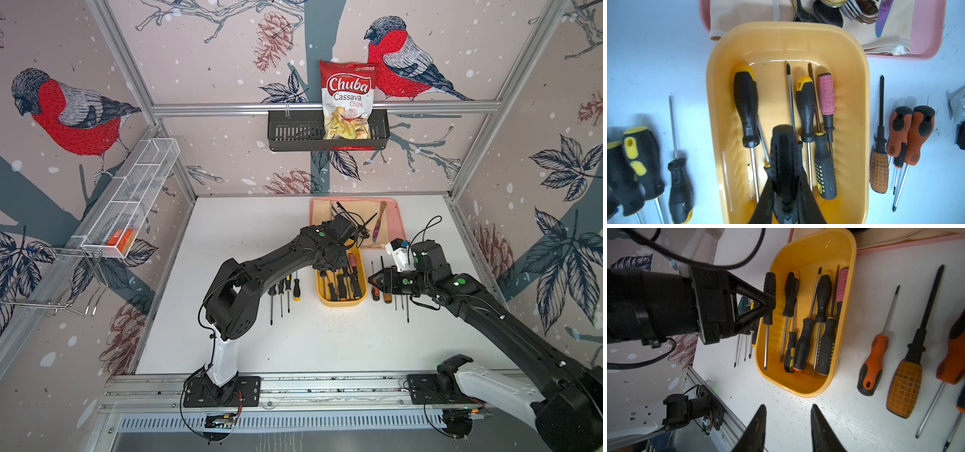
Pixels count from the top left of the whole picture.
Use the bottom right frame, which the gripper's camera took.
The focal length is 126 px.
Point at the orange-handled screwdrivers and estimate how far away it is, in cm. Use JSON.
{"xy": [873, 362], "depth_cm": 17.7}
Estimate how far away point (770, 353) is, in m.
0.288
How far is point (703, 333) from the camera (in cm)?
11.0
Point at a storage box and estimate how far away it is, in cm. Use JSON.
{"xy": [800, 392], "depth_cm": 19.0}
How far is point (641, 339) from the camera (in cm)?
10.4
